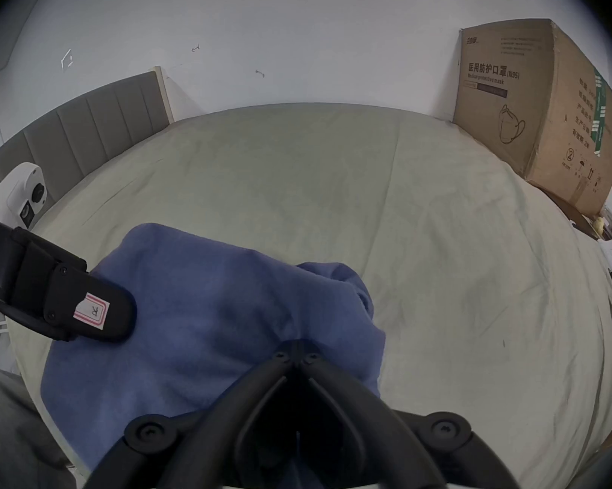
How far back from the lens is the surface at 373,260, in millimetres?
About 172 millimetres.
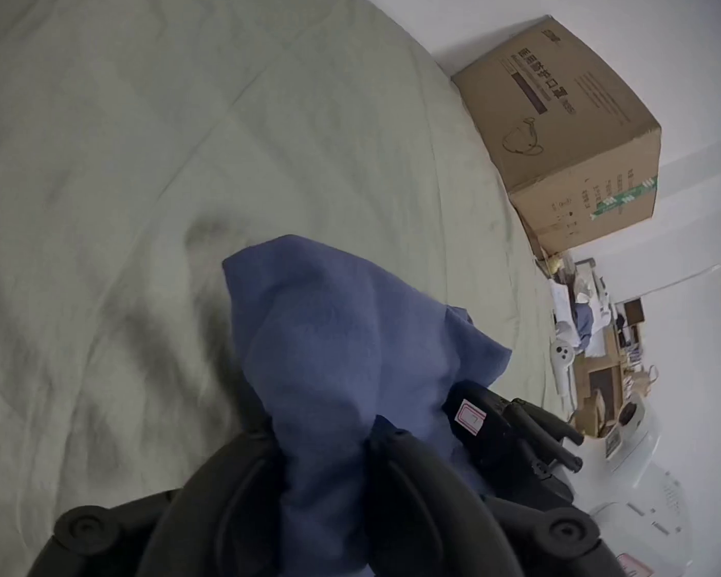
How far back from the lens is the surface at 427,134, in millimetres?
About 371 millimetres.
